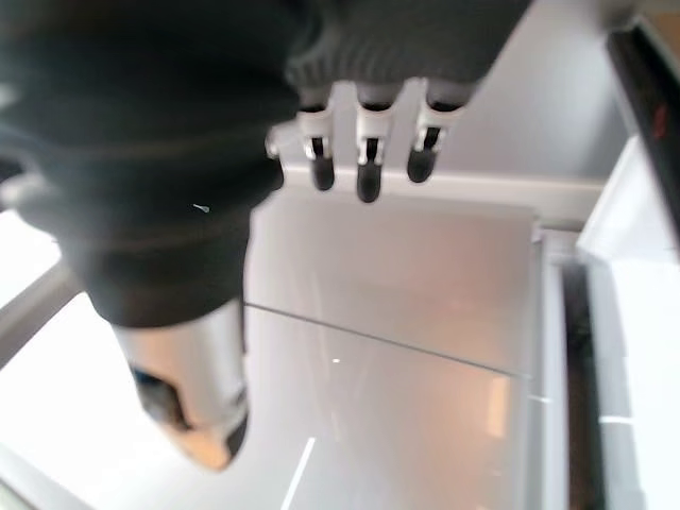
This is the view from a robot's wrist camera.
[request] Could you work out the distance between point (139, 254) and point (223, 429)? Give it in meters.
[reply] ~0.055 meters
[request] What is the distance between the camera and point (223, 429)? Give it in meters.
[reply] ~0.091 meters
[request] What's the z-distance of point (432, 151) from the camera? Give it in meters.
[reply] ~0.166 meters
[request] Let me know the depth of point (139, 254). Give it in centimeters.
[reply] ~6.0 centimeters
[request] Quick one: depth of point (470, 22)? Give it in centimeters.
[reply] ~7.2 centimeters
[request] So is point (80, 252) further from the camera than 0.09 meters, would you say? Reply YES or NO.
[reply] NO
